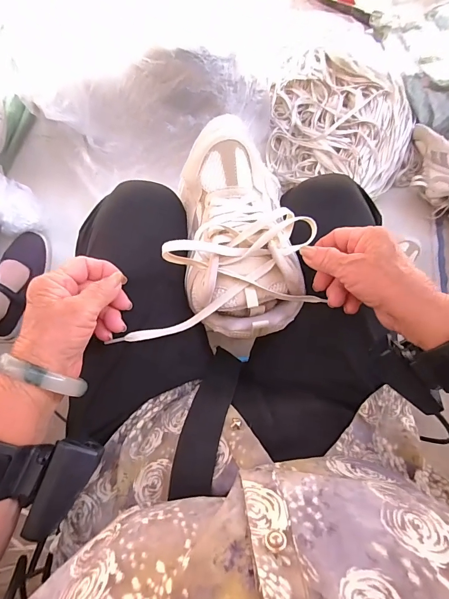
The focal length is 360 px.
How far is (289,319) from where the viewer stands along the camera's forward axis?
0.373 metres

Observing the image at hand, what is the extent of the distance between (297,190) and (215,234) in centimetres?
14.8

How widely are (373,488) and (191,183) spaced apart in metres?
0.311

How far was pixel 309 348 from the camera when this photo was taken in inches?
14.20

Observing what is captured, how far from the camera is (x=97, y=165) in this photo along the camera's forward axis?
0.750 m

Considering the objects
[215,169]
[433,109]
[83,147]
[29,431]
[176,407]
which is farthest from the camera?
[433,109]

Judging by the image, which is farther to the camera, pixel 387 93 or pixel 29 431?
pixel 387 93

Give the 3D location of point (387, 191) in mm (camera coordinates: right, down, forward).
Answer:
(363, -241, 798)

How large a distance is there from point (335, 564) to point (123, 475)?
0.169m

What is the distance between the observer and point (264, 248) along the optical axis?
0.342m

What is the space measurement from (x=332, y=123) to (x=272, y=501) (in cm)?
77.6

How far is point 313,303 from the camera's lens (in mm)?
367

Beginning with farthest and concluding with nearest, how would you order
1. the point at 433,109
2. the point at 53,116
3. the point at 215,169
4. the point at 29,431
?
the point at 433,109 > the point at 53,116 > the point at 215,169 > the point at 29,431

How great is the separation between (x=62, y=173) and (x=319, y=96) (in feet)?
2.084

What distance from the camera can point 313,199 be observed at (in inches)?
16.56

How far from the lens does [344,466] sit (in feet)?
0.781

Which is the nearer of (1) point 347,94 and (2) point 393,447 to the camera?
(2) point 393,447

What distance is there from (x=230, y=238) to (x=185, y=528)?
23.7 centimetres

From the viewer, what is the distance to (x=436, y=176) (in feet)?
2.485

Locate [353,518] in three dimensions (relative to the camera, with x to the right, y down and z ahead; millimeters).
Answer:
(66, 113, 184)

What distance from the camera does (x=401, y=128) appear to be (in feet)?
2.545

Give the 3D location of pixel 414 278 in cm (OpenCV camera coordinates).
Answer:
(14.4, -1.6, 27.0)

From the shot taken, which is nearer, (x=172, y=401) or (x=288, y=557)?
(x=288, y=557)
